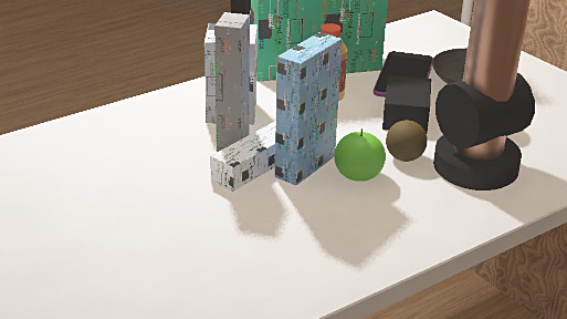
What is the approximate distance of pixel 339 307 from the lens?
1060mm

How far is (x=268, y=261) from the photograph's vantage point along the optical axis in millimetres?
1126

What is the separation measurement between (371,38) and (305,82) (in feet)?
1.212

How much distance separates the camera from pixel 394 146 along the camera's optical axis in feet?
4.269

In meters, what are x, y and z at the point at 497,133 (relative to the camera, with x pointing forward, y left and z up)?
(1.240, -0.276, 0.034)

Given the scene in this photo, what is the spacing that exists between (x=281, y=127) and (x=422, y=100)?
25.9 centimetres

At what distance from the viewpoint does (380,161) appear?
125.5 cm

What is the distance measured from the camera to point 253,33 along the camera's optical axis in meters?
1.369

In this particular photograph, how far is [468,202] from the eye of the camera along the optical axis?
1.246 meters

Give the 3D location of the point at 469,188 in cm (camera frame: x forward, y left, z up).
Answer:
(127.0, -24.5, -3.9)

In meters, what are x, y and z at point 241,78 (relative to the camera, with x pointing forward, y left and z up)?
(1.256, 0.056, 0.108)

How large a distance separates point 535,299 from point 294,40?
0.856 metres

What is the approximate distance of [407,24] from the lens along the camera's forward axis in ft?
5.694

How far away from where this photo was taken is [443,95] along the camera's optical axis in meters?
1.257

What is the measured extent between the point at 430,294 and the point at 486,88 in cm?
93.8

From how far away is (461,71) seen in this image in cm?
156.5
